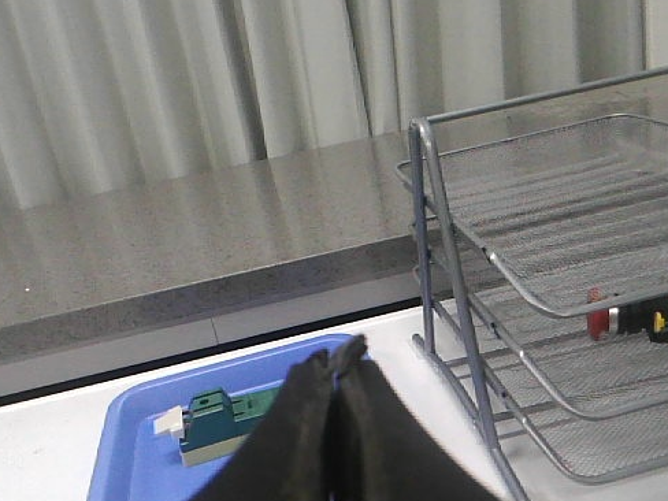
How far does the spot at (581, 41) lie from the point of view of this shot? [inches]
53.0
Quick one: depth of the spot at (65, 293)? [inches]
31.4
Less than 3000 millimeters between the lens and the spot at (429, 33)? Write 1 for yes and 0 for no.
1
